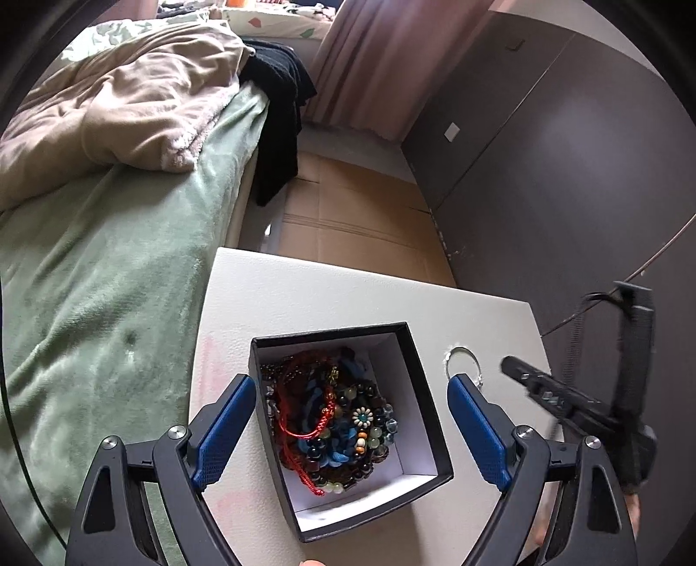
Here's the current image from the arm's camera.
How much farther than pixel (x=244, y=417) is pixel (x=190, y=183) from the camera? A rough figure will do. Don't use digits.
one hundred fifty-two millimetres
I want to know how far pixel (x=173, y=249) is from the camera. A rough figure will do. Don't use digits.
two hundred two millimetres
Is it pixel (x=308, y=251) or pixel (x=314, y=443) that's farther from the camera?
pixel (x=308, y=251)
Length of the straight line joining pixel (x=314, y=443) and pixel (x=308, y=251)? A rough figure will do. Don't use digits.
seven hundred forty-three millimetres
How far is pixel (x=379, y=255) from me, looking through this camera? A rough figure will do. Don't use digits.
nine hundred thirty-nine millimetres
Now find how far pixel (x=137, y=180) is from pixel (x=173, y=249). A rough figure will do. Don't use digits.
one hundred twenty-five millimetres
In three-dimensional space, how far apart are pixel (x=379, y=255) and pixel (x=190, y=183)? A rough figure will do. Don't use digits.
seven hundred fifty-one millimetres
